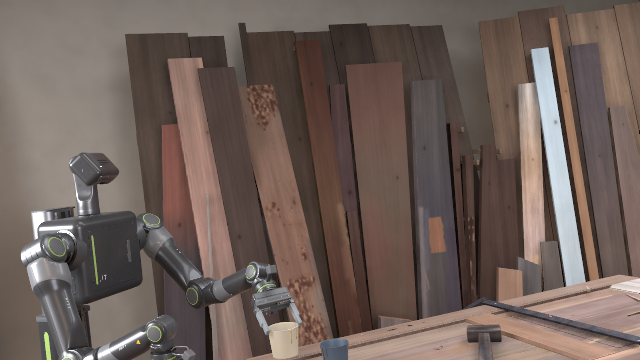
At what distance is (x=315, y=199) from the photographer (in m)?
3.315

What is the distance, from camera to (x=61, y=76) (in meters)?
3.298

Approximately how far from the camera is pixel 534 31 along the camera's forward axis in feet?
12.711

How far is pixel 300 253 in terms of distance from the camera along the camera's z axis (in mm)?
3084

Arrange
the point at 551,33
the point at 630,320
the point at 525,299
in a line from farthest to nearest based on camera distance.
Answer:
the point at 551,33
the point at 525,299
the point at 630,320

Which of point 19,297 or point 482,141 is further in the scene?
point 482,141

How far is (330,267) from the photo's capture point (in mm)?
3139

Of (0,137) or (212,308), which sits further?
(0,137)

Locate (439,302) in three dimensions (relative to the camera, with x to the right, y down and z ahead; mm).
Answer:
(648, 665, 3263)

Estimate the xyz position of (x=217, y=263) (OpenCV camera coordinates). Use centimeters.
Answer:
(-51.6, 42.1, 302.9)

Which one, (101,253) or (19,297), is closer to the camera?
(101,253)

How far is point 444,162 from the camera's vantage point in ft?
11.494

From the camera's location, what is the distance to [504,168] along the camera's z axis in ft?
11.864

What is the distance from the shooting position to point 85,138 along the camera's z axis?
334.2cm

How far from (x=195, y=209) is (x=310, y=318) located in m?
0.794

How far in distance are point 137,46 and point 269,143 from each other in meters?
0.835

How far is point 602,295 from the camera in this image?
2447 mm

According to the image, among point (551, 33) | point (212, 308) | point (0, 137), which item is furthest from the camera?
point (551, 33)

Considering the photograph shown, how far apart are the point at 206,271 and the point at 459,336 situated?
1.392 meters

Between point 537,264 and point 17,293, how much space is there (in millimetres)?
2832

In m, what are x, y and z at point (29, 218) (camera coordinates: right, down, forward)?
(-1.560, 0.207, 3.230)

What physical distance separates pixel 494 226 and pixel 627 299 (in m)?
1.082

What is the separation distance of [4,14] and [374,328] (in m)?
2.571
